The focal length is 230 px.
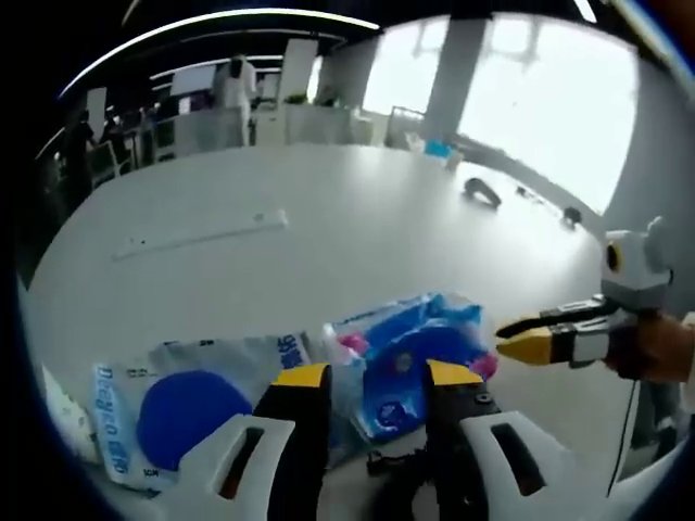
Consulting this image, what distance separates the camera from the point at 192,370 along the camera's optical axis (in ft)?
0.393

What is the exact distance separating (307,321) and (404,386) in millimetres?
100

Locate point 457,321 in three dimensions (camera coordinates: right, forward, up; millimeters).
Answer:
(79, 191, -49)

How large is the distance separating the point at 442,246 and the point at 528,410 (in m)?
0.260

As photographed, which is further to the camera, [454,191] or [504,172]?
[504,172]

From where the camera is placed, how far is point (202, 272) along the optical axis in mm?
209

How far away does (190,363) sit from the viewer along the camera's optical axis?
0.123 m

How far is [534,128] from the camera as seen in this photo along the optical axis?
138.0 centimetres

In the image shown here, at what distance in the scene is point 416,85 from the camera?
2.368 meters

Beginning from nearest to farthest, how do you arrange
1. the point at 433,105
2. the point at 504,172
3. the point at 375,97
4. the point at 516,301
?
1. the point at 516,301
2. the point at 504,172
3. the point at 433,105
4. the point at 375,97

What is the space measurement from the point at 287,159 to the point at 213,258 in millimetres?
452

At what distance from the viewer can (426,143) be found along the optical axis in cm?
141.1

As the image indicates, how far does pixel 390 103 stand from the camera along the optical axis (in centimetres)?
289.1

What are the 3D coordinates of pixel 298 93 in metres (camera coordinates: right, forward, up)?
(-1.005, 2.468, 2.436)

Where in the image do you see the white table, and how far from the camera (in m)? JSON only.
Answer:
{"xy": [359, 238], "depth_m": 0.315}

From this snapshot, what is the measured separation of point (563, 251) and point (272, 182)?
2.523ft

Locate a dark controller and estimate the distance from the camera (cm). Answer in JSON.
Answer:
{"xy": [485, 191], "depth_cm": 60.7}

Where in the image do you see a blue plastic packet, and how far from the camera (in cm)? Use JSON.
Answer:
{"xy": [411, 350], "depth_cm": 16.8}

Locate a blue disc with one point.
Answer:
(182, 410)

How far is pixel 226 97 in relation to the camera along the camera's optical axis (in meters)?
1.413

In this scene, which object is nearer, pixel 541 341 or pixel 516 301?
pixel 541 341

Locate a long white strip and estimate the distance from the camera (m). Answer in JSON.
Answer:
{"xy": [204, 230], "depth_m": 0.265}
